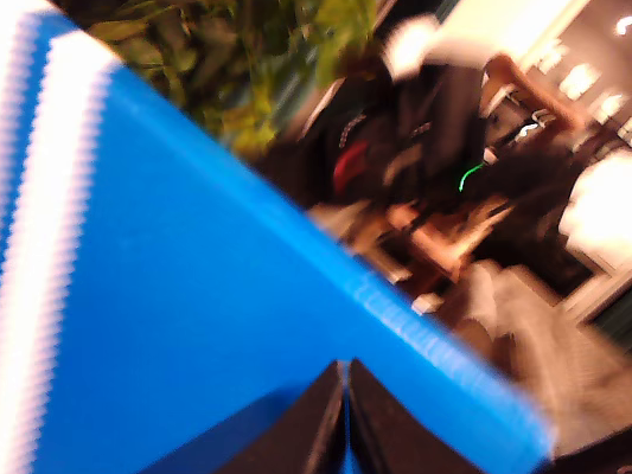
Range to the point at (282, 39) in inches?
27.5 inches.
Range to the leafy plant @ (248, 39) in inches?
27.0 inches.
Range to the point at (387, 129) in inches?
13.3 inches.
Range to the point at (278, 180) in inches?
13.2 inches.
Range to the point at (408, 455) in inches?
3.3 inches.
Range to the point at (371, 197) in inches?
13.4 inches.
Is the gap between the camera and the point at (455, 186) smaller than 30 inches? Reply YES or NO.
YES.
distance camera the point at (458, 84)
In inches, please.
14.0 inches.
